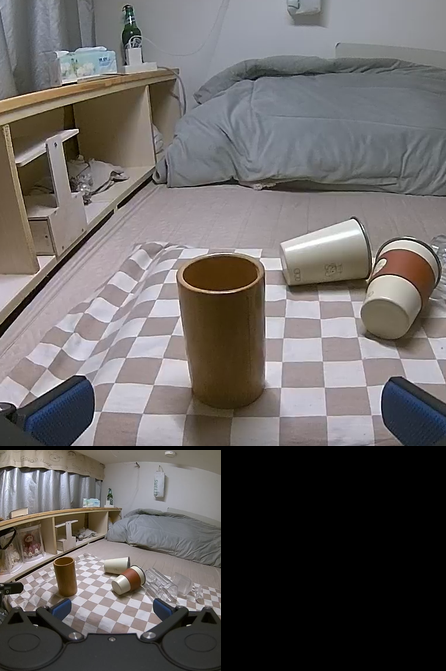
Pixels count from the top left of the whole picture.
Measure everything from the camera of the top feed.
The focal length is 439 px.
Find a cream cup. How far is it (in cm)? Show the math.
Pixel: (325, 253)
Edges: (281, 264), (370, 246)
Span in the image = sqrt((370 - 281)^2 + (264 - 246)^2) = 91 px
Physical span: about 11.3 cm
Depth = focal length * physical span / span in the image = 439 * 11.3 / 91 = 54.5 cm
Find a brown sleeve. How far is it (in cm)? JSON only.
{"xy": [408, 264], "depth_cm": 45.9}
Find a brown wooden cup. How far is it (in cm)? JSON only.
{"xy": [221, 330], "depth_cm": 33.8}
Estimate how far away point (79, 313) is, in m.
0.564
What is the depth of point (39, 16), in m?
1.052
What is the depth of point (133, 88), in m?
1.154
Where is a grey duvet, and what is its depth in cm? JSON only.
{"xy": [414, 133], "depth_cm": 111.6}
